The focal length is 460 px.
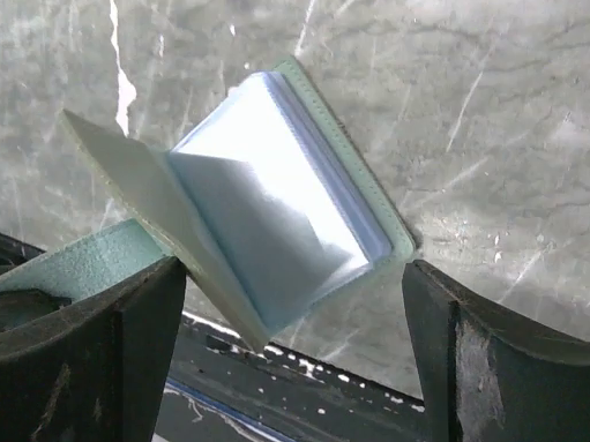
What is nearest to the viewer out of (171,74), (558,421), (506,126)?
(558,421)

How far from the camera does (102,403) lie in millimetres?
93

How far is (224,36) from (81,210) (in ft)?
0.581

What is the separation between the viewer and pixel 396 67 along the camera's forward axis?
17.5 centimetres

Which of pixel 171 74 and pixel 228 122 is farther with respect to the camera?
pixel 171 74

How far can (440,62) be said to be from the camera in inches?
6.53

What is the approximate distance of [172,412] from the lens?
320mm

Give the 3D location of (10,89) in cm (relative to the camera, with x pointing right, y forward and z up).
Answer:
(-20.2, 32.6, 9.4)

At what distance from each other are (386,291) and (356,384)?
5.8cm

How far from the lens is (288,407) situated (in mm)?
264

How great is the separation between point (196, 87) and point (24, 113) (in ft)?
0.553

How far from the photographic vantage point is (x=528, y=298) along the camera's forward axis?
173 millimetres

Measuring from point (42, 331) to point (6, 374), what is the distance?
27mm

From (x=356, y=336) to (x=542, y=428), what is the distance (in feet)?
0.539

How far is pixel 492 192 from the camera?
0.169 metres

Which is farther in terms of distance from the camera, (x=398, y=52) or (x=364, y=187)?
(x=364, y=187)

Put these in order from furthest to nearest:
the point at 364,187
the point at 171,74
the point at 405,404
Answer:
the point at 171,74 → the point at 405,404 → the point at 364,187

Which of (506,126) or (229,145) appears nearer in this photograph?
(506,126)

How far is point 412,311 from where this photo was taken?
135 mm

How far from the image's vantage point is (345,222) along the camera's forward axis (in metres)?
0.193

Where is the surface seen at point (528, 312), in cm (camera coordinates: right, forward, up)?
(9.2, 17.4, -3.6)

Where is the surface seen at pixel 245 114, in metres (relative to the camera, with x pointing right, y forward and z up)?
(-0.022, 0.207, 0.048)

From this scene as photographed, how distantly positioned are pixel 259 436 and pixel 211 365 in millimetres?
52
